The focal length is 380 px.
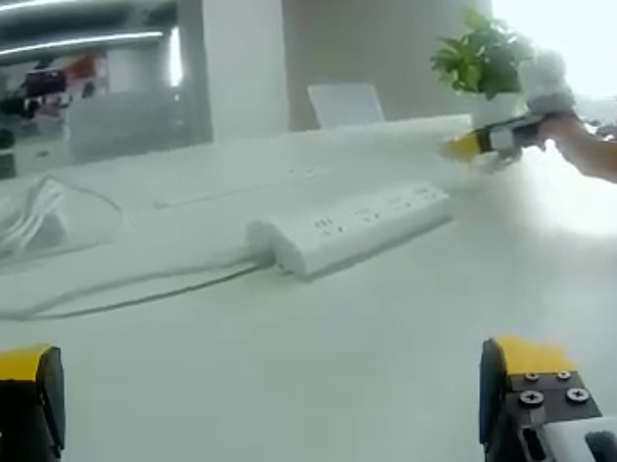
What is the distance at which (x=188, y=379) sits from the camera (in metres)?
0.18

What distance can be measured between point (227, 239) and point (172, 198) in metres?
0.16

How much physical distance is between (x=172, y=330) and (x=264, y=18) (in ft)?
10.06

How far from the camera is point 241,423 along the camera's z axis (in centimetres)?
15.5

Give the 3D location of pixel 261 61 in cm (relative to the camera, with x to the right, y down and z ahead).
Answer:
(-36.0, -134.3, 278.9)

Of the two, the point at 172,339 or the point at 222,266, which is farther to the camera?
the point at 222,266

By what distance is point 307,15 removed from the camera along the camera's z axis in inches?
124.29

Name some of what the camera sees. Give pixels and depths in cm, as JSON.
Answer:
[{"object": "potted plant", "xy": [482, 57], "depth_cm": 83.9}, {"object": "white bench", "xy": [264, 441], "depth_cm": 14.6}, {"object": "white power strip", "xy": [362, 227], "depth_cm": 29.6}]

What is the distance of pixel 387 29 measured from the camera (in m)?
2.46

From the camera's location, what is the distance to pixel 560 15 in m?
1.42

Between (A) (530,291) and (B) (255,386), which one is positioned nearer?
(B) (255,386)

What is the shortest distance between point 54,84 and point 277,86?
258.5 cm

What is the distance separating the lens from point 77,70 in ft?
11.04

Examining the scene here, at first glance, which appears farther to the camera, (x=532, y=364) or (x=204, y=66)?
(x=204, y=66)

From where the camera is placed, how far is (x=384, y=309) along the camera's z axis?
0.785 feet

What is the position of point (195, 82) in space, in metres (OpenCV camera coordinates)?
(-0.903, -1.180, 2.781)

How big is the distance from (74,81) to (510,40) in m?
4.21

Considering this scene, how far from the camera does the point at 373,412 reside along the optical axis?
0.16 meters
